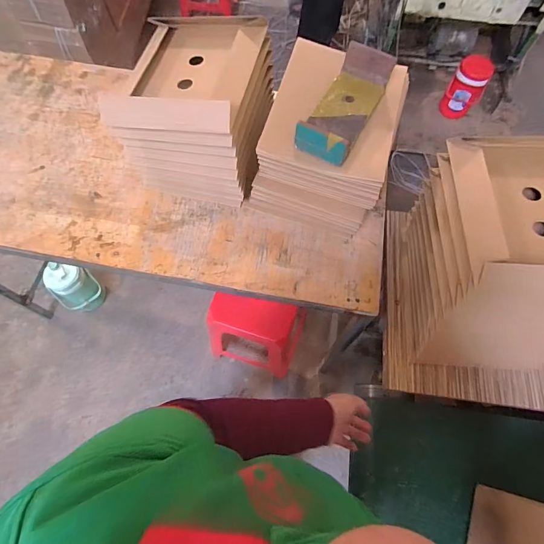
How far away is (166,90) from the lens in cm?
65.1

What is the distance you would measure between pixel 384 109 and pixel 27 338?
155.7 centimetres

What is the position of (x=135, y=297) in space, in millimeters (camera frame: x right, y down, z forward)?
(-594, 112, 1523)

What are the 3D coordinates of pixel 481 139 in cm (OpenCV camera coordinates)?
(39.8, -25.1, 66.6)

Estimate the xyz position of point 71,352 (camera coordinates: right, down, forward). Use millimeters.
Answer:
(-822, 331, 1439)

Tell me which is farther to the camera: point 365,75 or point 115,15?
point 115,15

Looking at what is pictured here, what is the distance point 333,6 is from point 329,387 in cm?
162.3

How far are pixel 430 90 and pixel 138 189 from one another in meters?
1.897

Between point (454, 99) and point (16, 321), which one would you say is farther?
point (454, 99)

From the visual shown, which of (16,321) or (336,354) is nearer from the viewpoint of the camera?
(336,354)

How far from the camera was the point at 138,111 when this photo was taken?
2.015 ft

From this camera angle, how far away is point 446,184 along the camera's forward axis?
0.625 metres

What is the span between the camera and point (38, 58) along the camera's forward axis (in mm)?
1056

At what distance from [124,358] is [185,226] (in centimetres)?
88.7

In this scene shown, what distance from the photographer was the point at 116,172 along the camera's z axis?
2.855 feet

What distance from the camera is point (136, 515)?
17.8cm

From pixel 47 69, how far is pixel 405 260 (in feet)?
3.754

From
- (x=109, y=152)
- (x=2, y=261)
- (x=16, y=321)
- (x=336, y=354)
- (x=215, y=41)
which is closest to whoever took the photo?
(x=215, y=41)

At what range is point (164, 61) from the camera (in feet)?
2.245

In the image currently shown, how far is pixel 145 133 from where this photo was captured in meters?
0.659

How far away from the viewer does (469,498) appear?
674 mm

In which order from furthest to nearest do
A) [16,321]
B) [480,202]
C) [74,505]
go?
[16,321] > [480,202] > [74,505]

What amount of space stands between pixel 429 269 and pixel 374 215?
0.203 meters
